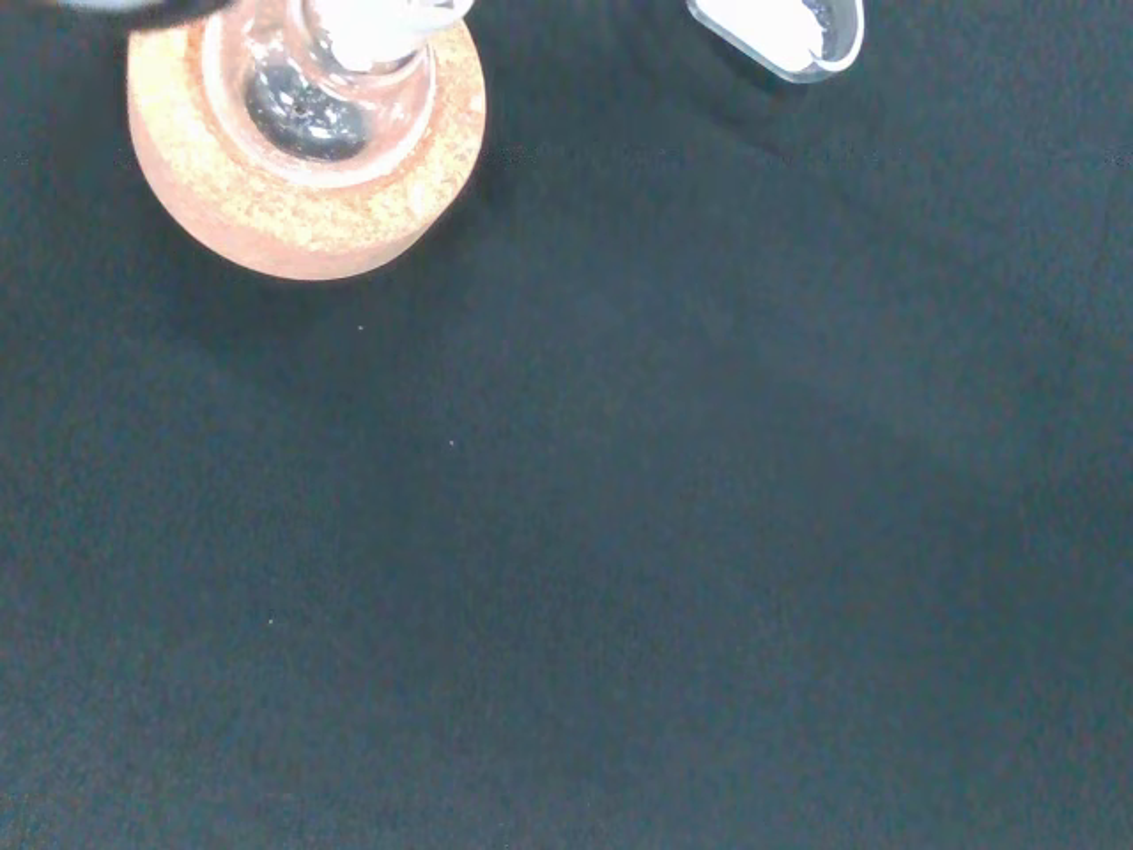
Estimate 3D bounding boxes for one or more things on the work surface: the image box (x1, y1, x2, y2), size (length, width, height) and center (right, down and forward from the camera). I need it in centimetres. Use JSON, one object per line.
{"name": "round cork stand", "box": [127, 21, 485, 282], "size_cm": [7.7, 5.2, 3.0], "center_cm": [-5.9, -6.1, 25.5]}

